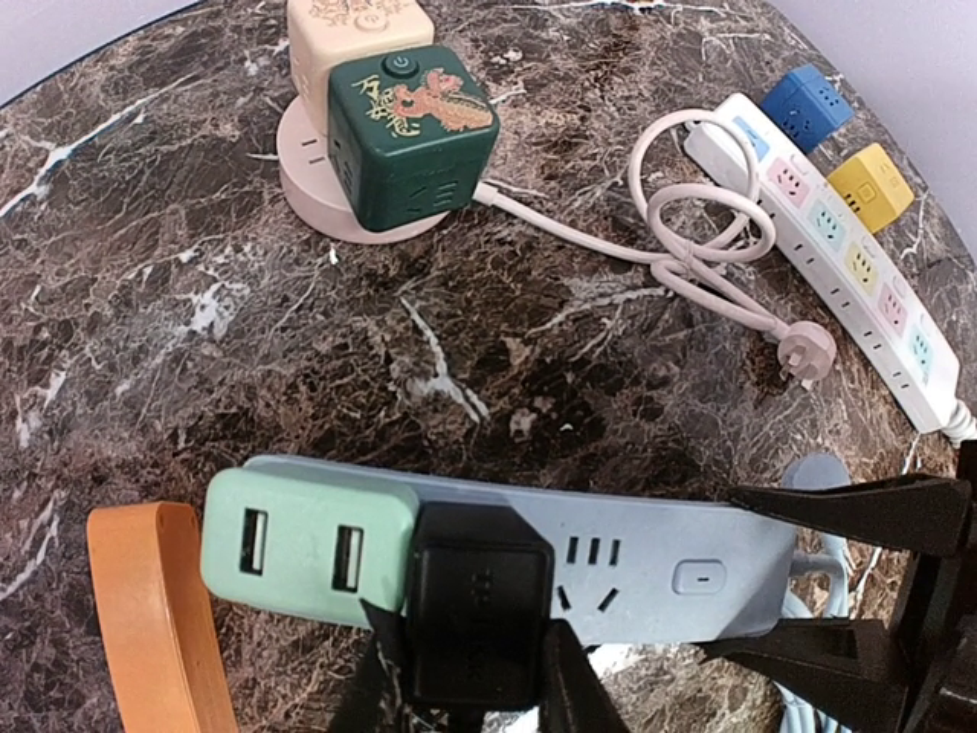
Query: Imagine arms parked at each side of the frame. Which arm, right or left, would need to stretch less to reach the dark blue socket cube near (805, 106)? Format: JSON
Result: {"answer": "right"}
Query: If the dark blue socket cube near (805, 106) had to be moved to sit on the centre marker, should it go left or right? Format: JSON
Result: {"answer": "left"}
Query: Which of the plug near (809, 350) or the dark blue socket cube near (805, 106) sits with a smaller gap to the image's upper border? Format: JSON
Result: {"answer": "the dark blue socket cube"}
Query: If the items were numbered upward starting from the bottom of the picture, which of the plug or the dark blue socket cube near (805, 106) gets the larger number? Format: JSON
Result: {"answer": "the dark blue socket cube"}
